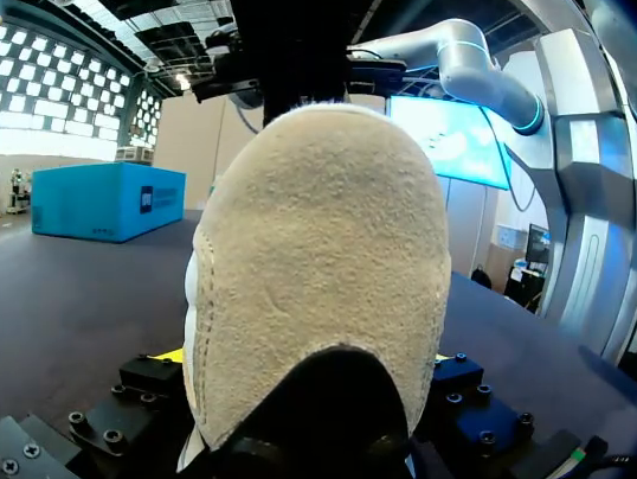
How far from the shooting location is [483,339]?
194mm

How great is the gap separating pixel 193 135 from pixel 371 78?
262.4 centimetres

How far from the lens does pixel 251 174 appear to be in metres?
0.061

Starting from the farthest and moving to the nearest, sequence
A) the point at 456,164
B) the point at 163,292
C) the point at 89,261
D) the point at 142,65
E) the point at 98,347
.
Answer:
the point at 142,65, the point at 456,164, the point at 89,261, the point at 163,292, the point at 98,347

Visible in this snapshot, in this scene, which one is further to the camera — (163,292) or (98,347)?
(163,292)

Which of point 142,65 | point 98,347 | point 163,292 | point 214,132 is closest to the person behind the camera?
point 98,347

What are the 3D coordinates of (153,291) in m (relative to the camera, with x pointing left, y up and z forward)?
(0.164, -0.050, 0.206)

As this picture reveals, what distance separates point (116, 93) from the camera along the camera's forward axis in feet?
12.587

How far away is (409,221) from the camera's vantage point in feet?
0.207

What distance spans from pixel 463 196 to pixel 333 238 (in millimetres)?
2696

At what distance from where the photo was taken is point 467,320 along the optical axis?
0.774ft

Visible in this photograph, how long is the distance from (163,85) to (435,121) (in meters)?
6.489

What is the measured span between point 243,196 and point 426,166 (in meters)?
0.052

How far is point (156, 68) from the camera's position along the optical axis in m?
3.958

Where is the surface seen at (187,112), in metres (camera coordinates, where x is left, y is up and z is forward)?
(1.360, 1.373, 2.148)

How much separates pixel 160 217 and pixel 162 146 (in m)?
2.336

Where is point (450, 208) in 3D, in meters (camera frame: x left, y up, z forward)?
(-1.345, 0.327, 2.289)

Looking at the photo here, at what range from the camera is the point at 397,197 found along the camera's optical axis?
0.204ft

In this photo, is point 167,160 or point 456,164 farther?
point 167,160

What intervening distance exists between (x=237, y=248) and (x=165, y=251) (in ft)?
1.145

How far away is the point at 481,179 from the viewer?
1563 millimetres

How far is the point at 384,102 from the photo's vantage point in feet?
6.500

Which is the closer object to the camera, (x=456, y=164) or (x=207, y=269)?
(x=207, y=269)
